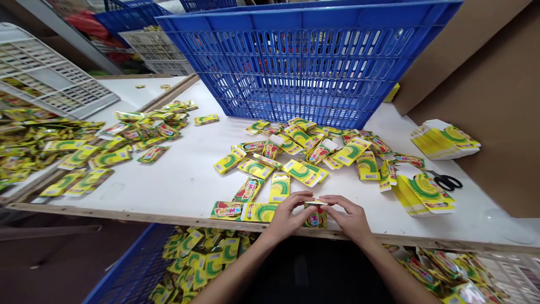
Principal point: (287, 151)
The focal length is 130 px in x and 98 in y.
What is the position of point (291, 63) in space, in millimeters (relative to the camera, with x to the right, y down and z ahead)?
(10, -324, 374)

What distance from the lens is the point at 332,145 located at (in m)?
0.43

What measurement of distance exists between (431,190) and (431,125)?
303 mm

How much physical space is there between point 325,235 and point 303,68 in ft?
1.87

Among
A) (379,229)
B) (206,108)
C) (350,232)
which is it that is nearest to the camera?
(350,232)

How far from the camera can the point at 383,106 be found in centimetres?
69.4

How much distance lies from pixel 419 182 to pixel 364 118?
0.32m

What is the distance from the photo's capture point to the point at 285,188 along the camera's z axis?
15.63 inches

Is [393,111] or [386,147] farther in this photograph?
[393,111]

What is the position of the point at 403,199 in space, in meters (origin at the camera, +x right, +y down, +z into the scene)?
(0.315, 0.176, 0.369)

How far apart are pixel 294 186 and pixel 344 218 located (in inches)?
6.96

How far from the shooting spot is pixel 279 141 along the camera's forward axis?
44.4cm

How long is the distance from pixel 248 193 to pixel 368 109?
0.53 metres

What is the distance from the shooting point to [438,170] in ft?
1.43

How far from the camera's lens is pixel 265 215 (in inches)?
13.73

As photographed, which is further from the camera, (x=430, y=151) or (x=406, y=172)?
(x=430, y=151)

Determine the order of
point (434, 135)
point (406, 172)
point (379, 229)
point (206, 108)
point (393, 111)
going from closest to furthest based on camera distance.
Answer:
1. point (379, 229)
2. point (406, 172)
3. point (434, 135)
4. point (393, 111)
5. point (206, 108)

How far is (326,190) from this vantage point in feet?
1.34

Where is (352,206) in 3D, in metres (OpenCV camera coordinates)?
(0.136, 0.158, 0.286)

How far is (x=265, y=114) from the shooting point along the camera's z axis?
61.8cm

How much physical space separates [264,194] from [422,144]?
0.60 m

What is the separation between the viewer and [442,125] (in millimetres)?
445
